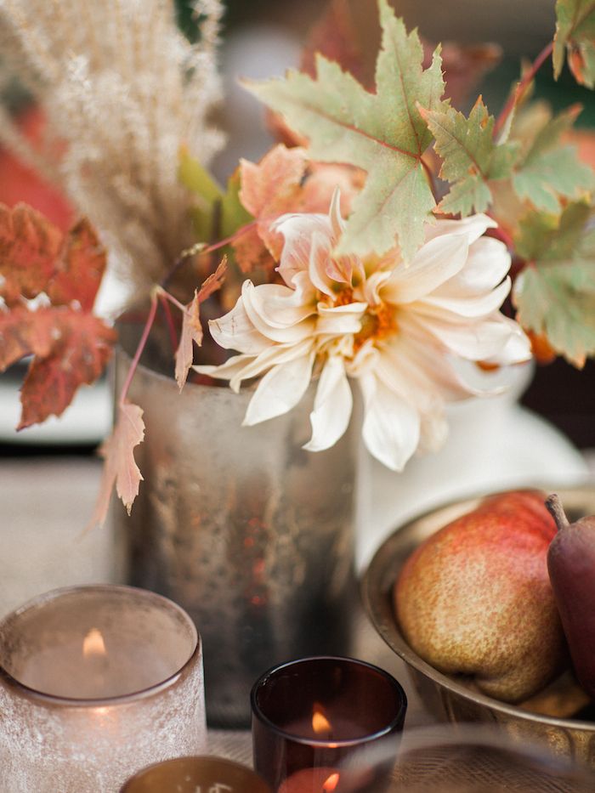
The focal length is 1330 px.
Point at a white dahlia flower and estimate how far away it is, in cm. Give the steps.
Location: (371, 331)
Edges: (195, 367), (501, 303)
Apparent span = √((501 − 195)² + (367 − 303)²) = 313 px
Physical span ≈ 11.7 cm
Depth = focal length × physical span / apparent span = 1330 × 11.7 / 313 = 49.7 cm
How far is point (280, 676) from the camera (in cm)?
47.0
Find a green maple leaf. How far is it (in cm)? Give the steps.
Location: (469, 156)
Edges: (460, 112), (479, 211)
Apparent span = √((479 − 460)² + (211 − 112)²) = 101 px
Physical span ≈ 3.6 cm
Depth = focal length × physical span / apparent span = 1330 × 3.6 / 101 = 47.4 cm
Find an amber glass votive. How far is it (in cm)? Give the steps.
Location: (197, 777)
Edges: (124, 785), (262, 778)
Apparent span = √((262 − 124)² + (785 − 778)²) = 138 px
Physical span ≈ 4.5 cm
Depth = focal length × physical span / apparent span = 1330 × 4.5 / 138 = 43.4 cm
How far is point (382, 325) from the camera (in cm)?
51.5
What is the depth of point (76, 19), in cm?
59.3
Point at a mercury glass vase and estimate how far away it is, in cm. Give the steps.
Location: (240, 528)
Edges: (134, 324), (287, 657)
Apparent span = √((287 − 134)² + (657 − 324)²) = 366 px
Physical span ≈ 15.3 cm
Depth = focal length × physical span / apparent span = 1330 × 15.3 / 366 = 55.6 cm
